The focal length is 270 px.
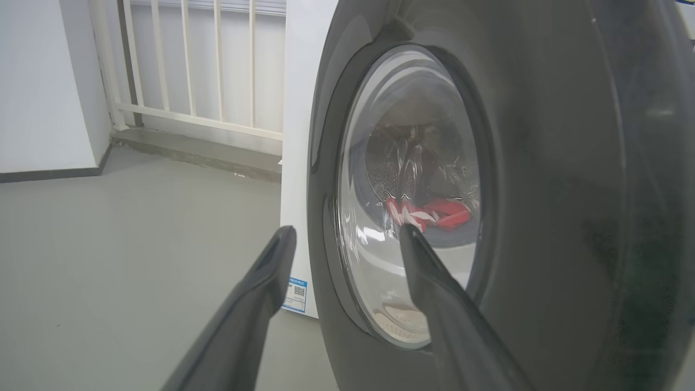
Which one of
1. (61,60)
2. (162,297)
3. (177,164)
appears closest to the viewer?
(162,297)

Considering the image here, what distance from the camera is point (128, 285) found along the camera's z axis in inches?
28.41

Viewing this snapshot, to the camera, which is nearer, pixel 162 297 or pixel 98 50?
pixel 162 297

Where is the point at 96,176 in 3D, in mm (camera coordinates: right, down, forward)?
(-1279, -172, 1295)

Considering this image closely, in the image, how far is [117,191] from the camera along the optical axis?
118.1cm

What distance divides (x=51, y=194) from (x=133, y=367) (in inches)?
43.16

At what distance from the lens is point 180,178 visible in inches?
54.49

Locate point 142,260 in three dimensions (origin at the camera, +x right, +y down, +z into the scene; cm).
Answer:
(-64.6, 16.0, 81.6)

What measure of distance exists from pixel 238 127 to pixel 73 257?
35.90 inches

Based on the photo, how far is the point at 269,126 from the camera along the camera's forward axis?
141.3 cm

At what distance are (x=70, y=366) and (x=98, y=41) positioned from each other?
1.623 meters

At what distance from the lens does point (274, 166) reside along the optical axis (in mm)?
1433

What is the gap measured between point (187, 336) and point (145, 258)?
1.257 feet

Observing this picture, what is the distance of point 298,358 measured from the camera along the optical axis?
61.0 cm

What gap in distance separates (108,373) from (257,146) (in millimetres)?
1233

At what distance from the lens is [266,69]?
1.268m

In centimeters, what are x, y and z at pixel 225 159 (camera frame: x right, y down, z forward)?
(-67.1, -27.7, 144.4)

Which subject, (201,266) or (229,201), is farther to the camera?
(229,201)

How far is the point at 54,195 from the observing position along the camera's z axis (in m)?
1.087

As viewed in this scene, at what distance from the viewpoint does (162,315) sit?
654 millimetres

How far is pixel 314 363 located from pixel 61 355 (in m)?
0.540

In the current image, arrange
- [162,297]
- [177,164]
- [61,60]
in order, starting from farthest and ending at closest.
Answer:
[177,164] → [61,60] → [162,297]
